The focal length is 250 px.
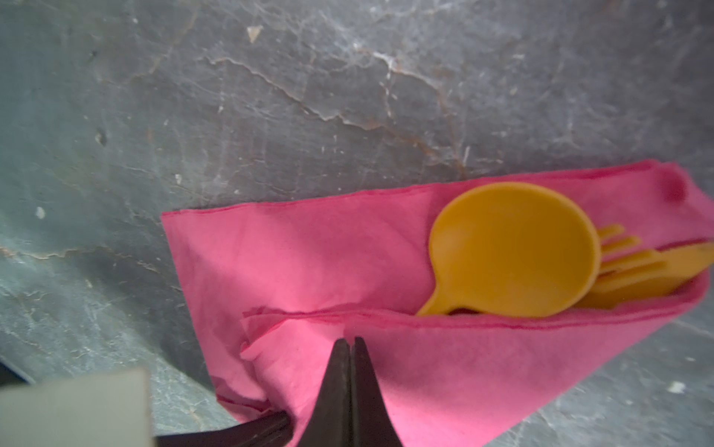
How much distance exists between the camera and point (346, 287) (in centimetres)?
10.2

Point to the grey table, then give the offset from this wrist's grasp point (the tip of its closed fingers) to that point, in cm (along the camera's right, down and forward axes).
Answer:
(348, 97), offset (0.0, -8.9, -0.7)

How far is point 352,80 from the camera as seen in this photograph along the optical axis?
0.09 m

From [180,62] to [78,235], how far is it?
4.65 inches

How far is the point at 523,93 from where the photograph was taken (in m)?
0.07

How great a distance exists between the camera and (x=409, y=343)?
8.8 centimetres

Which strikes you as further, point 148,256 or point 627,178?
point 148,256

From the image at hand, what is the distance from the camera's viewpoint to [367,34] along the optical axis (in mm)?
81

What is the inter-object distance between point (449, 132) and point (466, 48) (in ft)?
0.07

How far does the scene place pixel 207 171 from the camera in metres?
0.11

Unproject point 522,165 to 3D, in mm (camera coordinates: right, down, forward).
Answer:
(55, -14, 80)

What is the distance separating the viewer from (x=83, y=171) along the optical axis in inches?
5.05

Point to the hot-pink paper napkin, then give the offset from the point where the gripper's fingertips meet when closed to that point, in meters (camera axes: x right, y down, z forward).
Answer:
(309, 263), offset (-0.016, -0.031, 0.010)

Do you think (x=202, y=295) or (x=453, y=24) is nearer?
(x=453, y=24)

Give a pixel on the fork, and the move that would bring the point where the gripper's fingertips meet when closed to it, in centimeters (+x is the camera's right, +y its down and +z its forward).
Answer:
(632, 262), offset (7.9, -3.8, -2.6)

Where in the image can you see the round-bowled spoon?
(513, 248)

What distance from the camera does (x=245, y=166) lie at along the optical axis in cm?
10.4

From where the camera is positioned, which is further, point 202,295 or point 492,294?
point 202,295

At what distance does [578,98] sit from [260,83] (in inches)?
4.06

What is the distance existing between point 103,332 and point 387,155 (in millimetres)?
205

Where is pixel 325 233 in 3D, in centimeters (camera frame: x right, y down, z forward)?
(-1.0, 0.7, 10.0)
